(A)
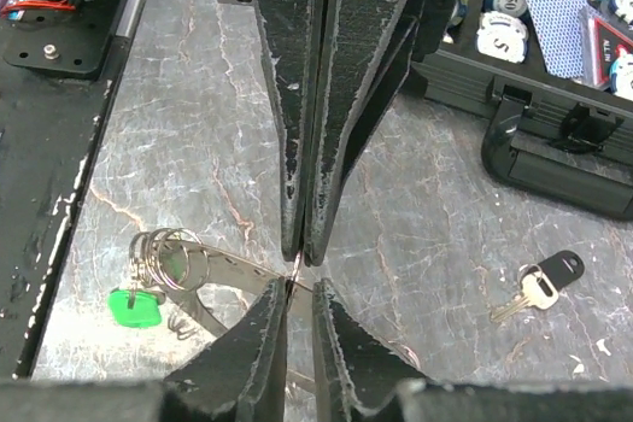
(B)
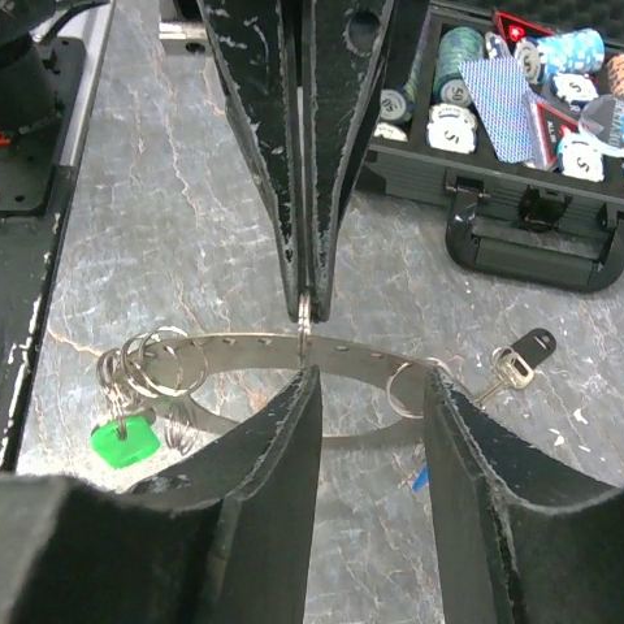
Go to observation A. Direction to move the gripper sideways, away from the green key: right.
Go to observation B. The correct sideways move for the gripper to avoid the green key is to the right.
